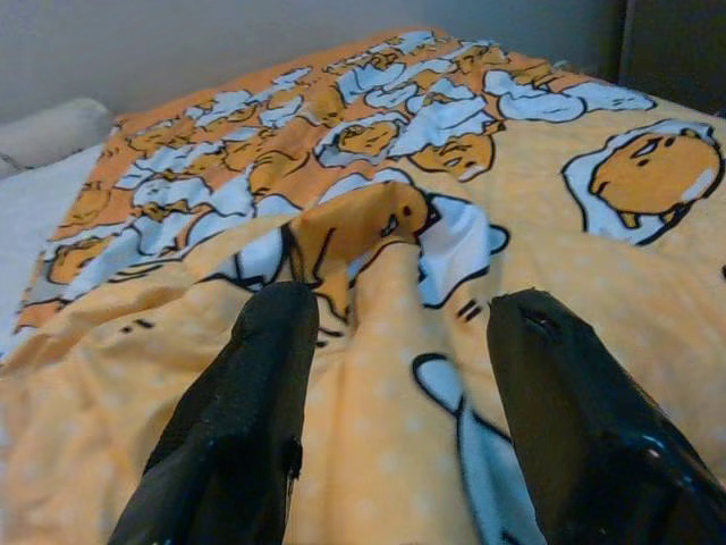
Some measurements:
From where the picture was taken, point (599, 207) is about 43.7 centimeters away.
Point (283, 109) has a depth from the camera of 95.7 centimeters.
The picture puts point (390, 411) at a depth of 26.9 centimeters.
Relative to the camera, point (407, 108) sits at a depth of 77.5 centimeters.
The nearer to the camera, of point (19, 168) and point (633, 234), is point (633, 234).
